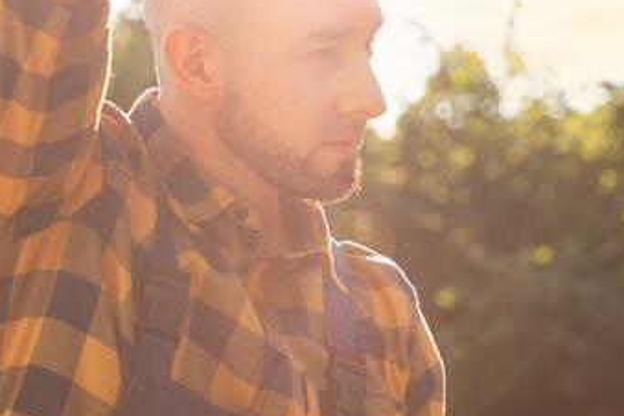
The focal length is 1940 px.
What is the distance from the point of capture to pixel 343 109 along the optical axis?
9.32 feet

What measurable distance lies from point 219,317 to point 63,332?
26 centimetres

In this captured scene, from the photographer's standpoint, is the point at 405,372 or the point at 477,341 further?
the point at 477,341

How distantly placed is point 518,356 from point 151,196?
42.8ft

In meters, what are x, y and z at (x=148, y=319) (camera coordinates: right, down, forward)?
(-0.23, 0.15, 2.68)

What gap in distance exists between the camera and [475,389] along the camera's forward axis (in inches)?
616

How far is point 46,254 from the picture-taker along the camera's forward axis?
8.73ft

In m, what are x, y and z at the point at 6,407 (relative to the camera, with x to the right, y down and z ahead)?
(-0.40, 0.26, 2.55)

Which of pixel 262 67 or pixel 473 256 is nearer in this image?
pixel 262 67

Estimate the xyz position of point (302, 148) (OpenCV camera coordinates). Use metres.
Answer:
(-0.01, -0.09, 2.85)

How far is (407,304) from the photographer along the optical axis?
3158 mm

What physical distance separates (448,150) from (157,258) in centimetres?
1487

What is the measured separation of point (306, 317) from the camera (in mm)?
2962

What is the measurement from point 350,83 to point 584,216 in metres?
14.3

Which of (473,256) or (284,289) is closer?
(284,289)

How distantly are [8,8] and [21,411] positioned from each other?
521 millimetres

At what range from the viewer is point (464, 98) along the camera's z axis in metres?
17.8

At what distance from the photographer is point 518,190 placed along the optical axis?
17.5m

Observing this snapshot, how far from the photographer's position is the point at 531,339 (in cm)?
1570

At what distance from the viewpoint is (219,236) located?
9.48 ft

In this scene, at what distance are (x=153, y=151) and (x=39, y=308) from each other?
0.39 metres
